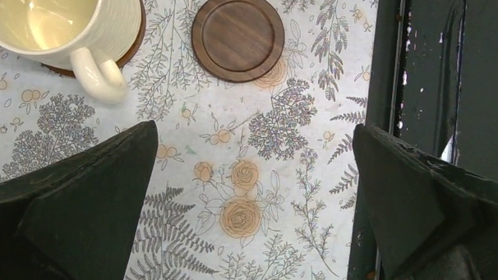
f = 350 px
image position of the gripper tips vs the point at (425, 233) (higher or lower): higher
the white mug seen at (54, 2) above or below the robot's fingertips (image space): above
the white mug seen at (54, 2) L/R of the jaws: left
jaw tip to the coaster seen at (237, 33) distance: 209 mm
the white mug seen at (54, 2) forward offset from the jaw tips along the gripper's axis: 179 mm
